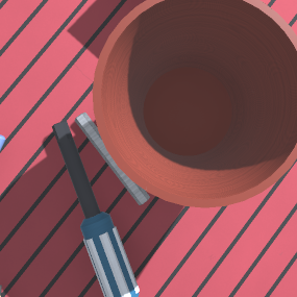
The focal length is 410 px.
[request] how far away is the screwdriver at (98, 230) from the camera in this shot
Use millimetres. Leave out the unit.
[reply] 222
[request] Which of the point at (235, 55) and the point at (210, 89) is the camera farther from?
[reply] point at (210, 89)
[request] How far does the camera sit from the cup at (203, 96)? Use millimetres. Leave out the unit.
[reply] 232
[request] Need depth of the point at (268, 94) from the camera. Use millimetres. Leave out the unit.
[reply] 179
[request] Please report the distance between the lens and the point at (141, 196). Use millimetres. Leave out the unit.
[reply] 231
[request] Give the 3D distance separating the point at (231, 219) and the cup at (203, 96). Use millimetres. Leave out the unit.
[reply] 73
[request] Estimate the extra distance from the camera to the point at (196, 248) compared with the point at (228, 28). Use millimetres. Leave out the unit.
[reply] 68
